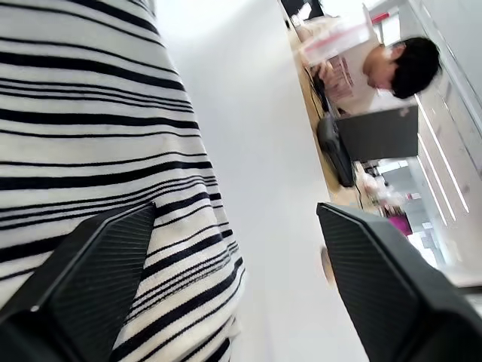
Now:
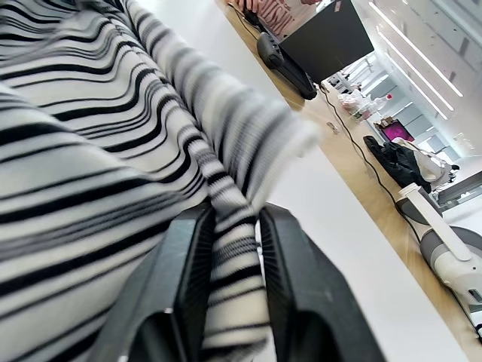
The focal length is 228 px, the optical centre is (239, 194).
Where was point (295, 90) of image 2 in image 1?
[335, 175]
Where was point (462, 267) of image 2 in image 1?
out of view
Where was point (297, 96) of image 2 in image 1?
[335, 181]
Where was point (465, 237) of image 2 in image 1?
out of view
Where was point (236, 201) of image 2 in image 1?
moved
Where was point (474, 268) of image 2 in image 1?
out of view
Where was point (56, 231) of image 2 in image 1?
out of view
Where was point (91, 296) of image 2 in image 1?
out of view
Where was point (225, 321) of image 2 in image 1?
out of view
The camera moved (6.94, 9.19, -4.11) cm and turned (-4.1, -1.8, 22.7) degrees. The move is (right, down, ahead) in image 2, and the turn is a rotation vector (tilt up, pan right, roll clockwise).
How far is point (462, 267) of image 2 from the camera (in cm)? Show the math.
Match in image 1: out of view, so can't triangulate
Depth by eye ≈ 40.6 cm
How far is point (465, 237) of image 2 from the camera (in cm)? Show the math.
Match in image 1: out of view, so can't triangulate
Depth by eye ≈ 43.4 cm
